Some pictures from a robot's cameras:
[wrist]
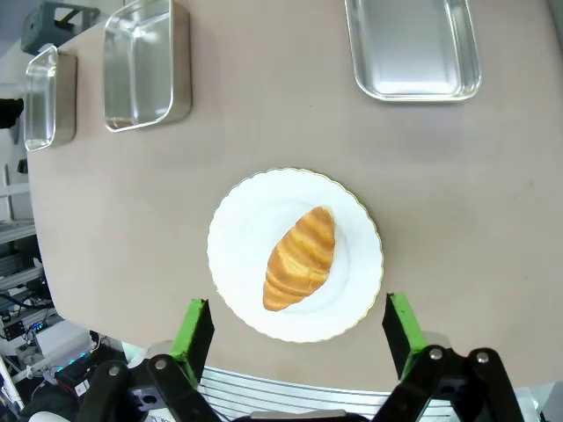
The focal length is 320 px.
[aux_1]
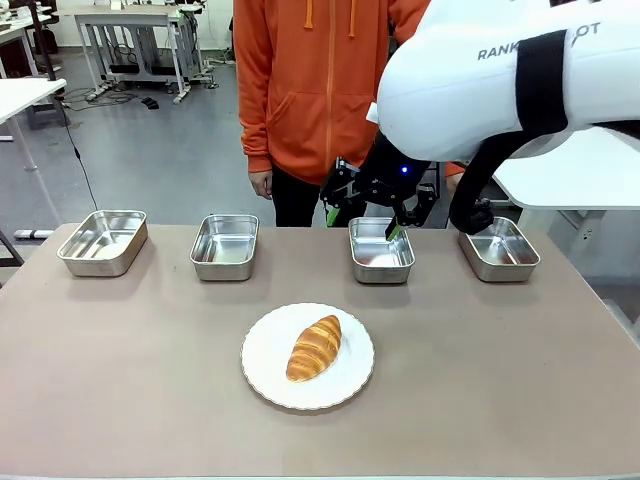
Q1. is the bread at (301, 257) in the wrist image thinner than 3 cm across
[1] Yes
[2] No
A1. 2

